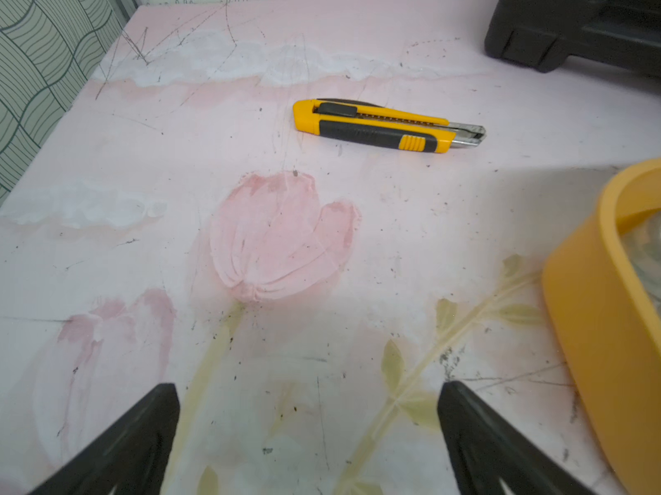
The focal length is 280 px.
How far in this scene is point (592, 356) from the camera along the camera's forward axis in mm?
138

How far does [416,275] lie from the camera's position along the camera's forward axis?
7.37 inches

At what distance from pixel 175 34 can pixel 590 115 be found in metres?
0.446

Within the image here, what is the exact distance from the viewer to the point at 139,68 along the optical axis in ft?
0.987

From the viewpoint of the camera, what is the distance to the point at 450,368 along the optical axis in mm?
163

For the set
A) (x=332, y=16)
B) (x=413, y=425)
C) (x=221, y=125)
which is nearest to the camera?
(x=413, y=425)

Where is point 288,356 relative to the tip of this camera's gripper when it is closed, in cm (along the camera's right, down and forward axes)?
(-1.9, 1.2, 7.0)

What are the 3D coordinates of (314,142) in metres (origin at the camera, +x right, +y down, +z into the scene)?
(-0.015, -0.087, 0.243)

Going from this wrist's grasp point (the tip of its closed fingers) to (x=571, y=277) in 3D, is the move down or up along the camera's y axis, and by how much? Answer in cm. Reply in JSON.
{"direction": "up", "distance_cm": 3.5}

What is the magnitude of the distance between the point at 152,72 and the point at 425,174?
315 millimetres

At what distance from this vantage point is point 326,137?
0.244 m

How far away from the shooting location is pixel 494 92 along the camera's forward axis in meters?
0.265

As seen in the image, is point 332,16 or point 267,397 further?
point 332,16

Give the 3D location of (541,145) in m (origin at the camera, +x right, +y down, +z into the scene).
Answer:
(0.167, -0.077, 0.235)

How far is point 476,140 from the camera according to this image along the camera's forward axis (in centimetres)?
22.1

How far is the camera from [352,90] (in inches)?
10.73

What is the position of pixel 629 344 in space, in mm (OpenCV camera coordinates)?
(115, 35, 118)

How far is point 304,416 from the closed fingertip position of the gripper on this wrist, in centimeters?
6.8

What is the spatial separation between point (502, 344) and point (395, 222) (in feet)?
0.308

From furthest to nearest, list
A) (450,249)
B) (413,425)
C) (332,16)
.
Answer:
(332,16)
(450,249)
(413,425)

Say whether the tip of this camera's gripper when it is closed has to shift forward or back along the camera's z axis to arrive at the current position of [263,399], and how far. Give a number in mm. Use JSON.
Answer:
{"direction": "forward", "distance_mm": 60}

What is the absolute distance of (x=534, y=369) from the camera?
0.163 metres

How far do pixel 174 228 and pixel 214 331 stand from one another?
3.37 inches

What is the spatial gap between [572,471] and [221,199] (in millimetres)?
254

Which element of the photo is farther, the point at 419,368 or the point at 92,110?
the point at 92,110

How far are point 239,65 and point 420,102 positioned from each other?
0.197 m

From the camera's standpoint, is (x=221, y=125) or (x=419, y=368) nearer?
(x=419, y=368)
